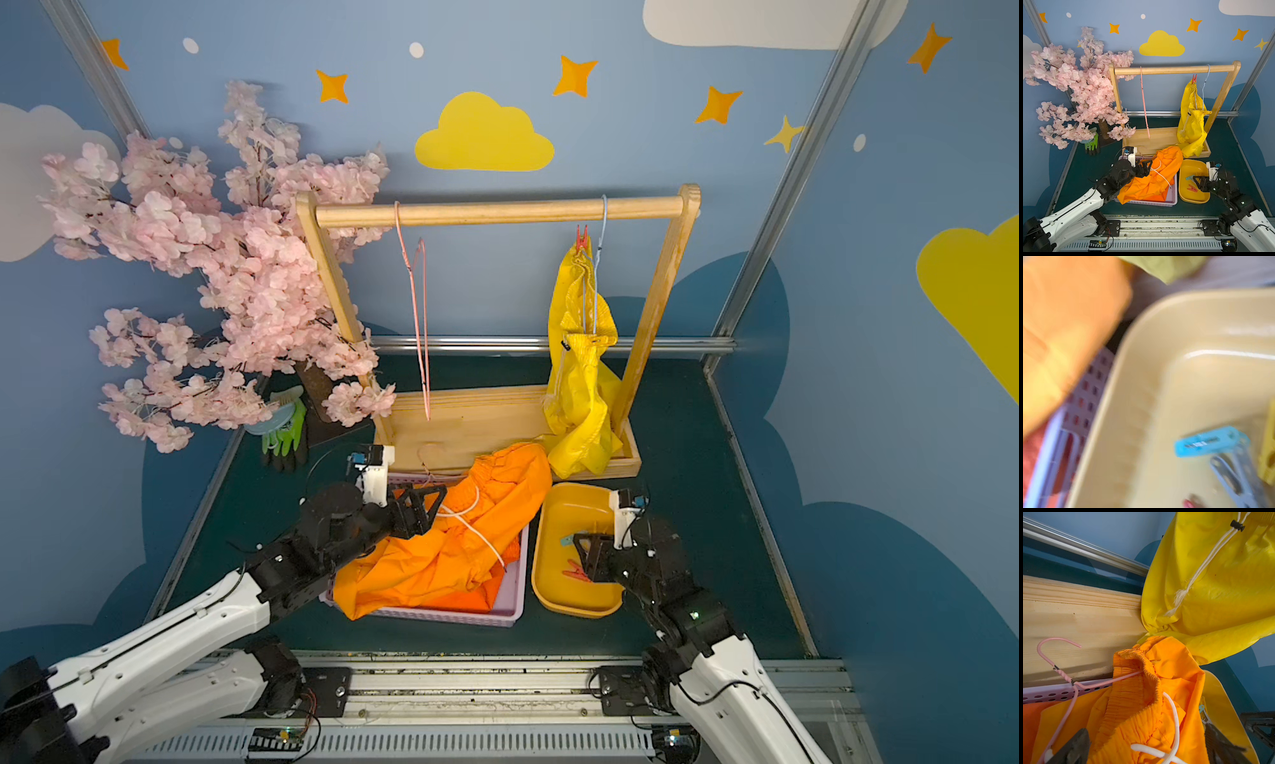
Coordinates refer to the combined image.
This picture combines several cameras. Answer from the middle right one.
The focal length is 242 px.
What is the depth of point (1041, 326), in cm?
16.6
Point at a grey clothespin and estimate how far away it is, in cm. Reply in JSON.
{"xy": [1244, 494], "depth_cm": 16.9}
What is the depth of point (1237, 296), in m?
0.16
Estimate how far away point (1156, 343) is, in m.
0.21
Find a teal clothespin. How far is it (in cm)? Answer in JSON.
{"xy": [1210, 441], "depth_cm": 18.6}
